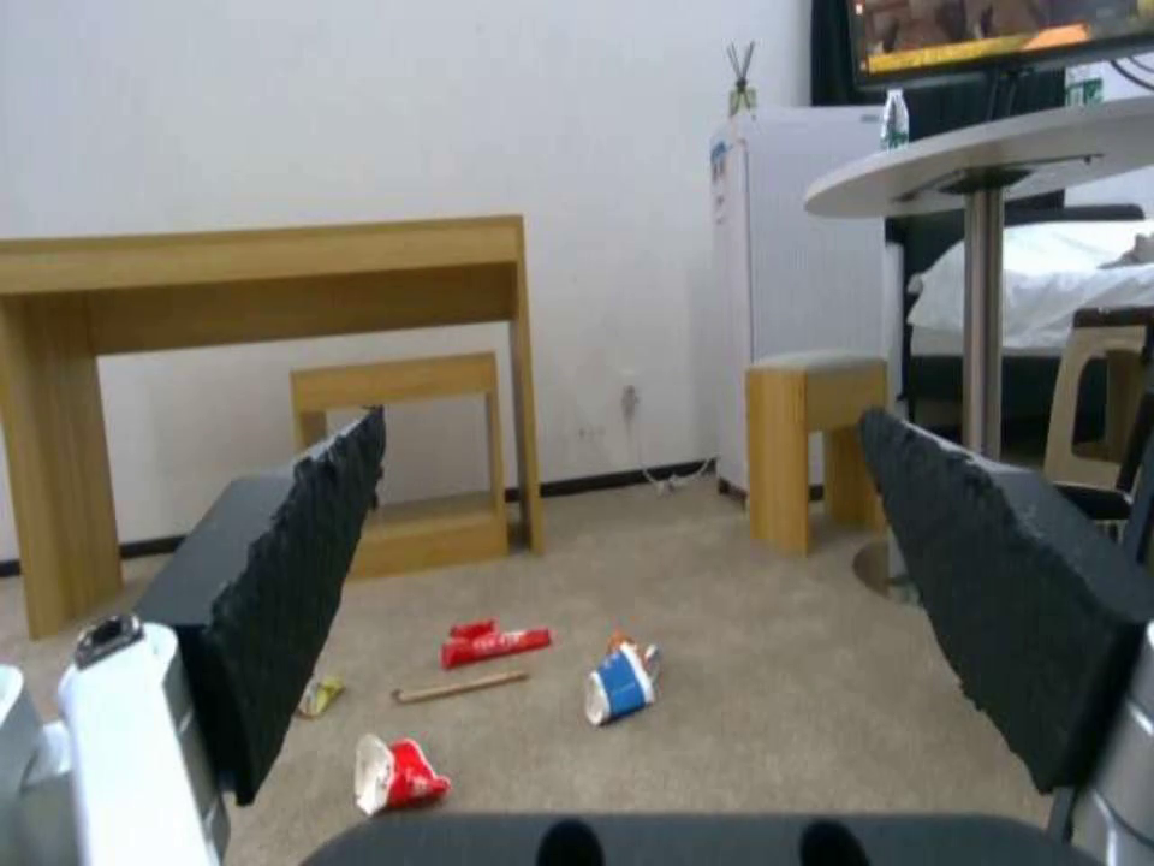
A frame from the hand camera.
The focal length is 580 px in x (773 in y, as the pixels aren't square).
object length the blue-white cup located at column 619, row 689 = 11.9 cm.
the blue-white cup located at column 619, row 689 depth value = 100.0 cm.
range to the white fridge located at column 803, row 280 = 200.3 cm.
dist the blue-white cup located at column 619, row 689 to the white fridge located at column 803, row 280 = 143.3 cm.
